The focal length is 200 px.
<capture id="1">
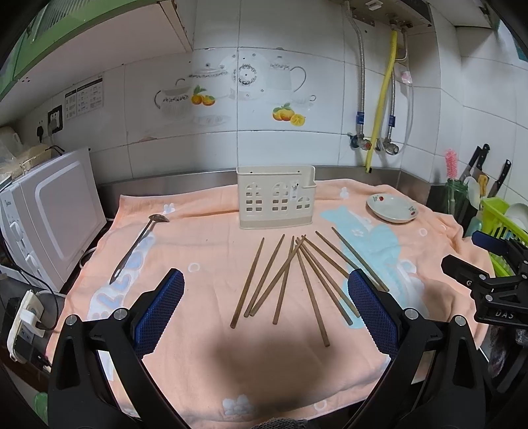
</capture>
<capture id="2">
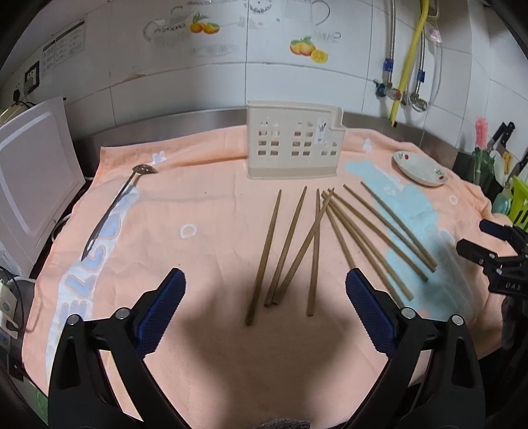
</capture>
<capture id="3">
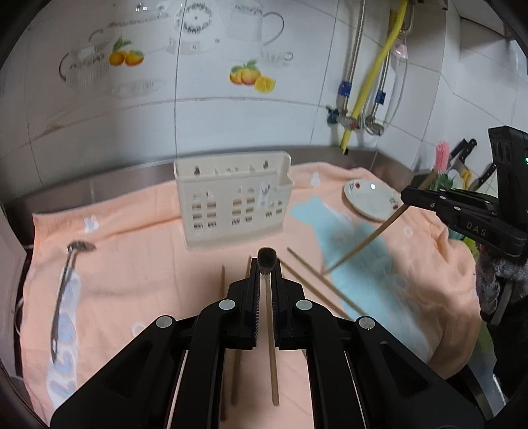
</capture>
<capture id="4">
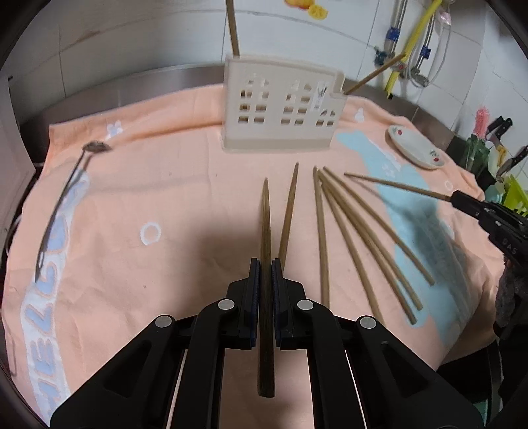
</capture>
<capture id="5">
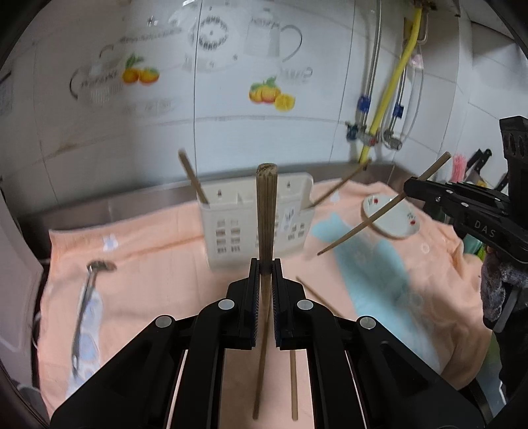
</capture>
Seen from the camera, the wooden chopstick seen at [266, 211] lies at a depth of 8.8 cm.
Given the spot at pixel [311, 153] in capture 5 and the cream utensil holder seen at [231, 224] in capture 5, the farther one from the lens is the spot at pixel [311, 153] in capture 5.
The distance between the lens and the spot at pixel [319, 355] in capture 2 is 15.2 cm.
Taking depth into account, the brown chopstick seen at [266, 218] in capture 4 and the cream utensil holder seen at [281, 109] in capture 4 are 15.5 cm apart.
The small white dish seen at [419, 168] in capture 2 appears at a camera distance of 47.9 cm.
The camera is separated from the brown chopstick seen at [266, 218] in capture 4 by 21.5 cm.
